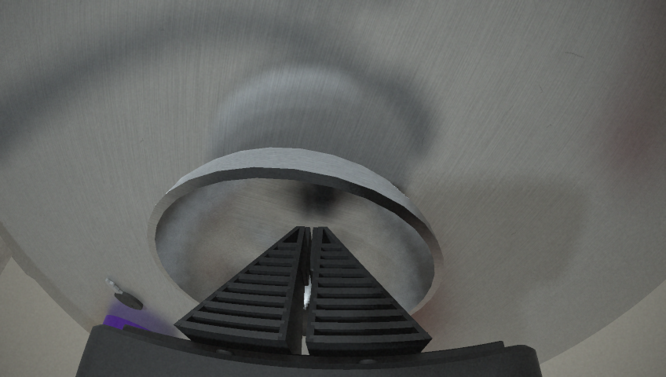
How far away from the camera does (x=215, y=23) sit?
0.223 ft

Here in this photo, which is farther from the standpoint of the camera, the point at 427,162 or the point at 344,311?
the point at 427,162

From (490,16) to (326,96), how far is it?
0.179ft

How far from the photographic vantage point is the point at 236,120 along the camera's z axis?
89 millimetres

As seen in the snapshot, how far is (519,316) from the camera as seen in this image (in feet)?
0.640

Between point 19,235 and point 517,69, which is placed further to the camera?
point 19,235

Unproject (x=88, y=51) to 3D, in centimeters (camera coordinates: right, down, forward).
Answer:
(-8.7, -4.9, 6.8)

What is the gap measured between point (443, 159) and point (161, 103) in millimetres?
100

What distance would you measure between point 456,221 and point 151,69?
13.1 cm

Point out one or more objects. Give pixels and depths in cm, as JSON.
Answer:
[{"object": "key", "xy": [125, 297], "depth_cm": 19.2}, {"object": "bowl", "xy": [272, 208], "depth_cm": 10.9}]

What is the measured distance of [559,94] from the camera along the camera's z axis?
7.5 cm

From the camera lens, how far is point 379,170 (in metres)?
0.101

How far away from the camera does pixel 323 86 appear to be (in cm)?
8.1

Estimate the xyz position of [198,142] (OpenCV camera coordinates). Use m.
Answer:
(-0.048, -0.016, 0.095)

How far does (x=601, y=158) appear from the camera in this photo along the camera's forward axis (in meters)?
0.090

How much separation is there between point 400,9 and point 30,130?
0.579ft

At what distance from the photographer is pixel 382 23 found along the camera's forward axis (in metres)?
0.068

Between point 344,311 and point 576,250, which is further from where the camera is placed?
point 576,250
